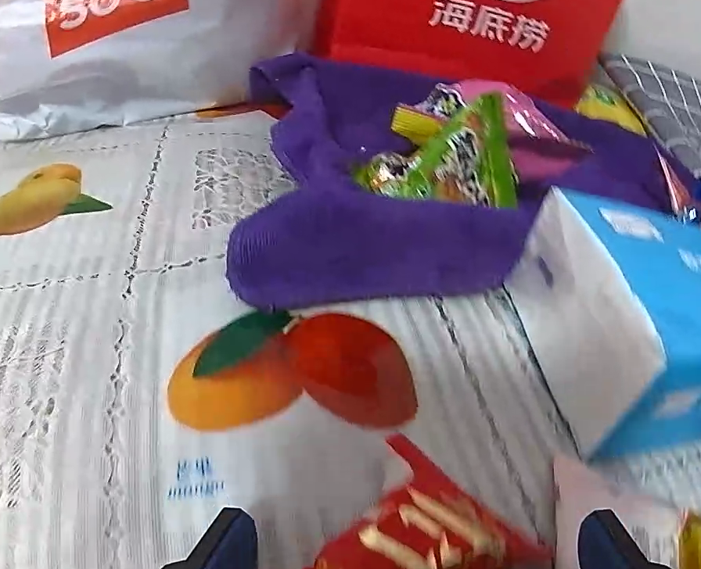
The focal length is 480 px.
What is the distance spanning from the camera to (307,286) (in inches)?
6.83

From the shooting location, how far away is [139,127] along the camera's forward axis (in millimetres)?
282

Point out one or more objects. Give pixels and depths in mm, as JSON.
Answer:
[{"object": "blue tissue pack", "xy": [670, 322], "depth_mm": 122}, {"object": "purple towel", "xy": [365, 236], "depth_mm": 172}, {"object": "fruit-print tablecloth", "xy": [37, 353], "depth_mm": 146}]

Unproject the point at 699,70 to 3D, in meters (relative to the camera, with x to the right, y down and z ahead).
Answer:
(0.439, -0.321, 0.477)

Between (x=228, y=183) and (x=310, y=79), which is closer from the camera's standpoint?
(x=228, y=183)

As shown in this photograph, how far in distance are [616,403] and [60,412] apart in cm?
17.8

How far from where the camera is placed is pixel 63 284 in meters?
0.173

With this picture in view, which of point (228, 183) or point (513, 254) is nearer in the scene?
point (513, 254)

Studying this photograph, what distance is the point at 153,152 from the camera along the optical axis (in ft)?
0.850

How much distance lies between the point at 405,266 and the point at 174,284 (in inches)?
3.52

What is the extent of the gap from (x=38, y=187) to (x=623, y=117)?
1.551 ft

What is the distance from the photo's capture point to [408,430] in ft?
0.476

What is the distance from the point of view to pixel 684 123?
0.423 meters

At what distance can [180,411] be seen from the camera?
0.138 meters

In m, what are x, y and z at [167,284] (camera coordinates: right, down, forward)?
(-0.071, -0.002, 0.179)

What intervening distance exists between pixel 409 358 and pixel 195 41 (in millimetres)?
241

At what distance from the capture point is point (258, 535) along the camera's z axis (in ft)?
0.370

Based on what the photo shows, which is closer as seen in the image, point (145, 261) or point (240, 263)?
point (240, 263)
